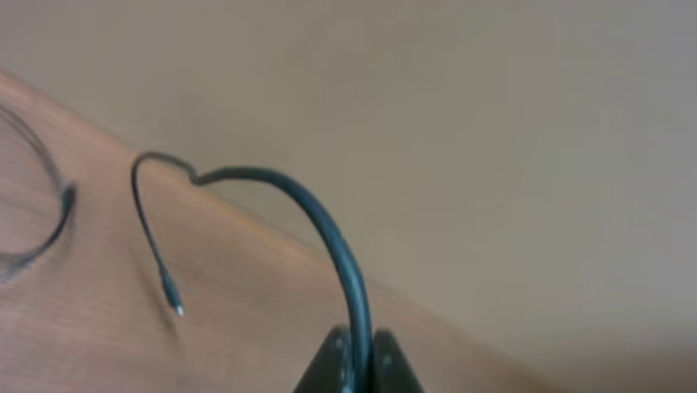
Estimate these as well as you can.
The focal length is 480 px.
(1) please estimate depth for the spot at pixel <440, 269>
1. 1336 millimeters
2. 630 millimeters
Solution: 2. 630 millimeters
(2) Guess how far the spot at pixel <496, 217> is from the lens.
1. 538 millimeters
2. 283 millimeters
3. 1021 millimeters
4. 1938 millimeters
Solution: 1. 538 millimeters
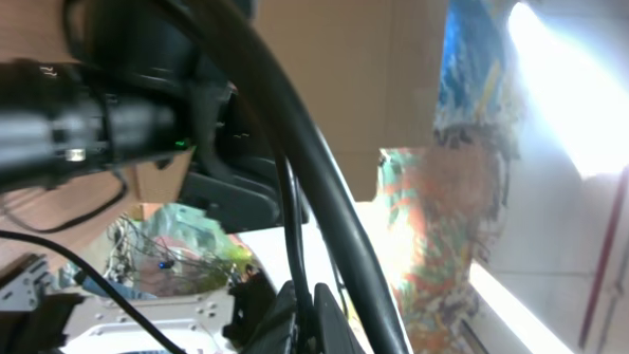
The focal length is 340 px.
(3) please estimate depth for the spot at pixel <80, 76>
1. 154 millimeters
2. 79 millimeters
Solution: 1. 154 millimeters
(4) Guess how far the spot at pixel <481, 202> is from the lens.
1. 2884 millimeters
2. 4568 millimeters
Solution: 1. 2884 millimeters
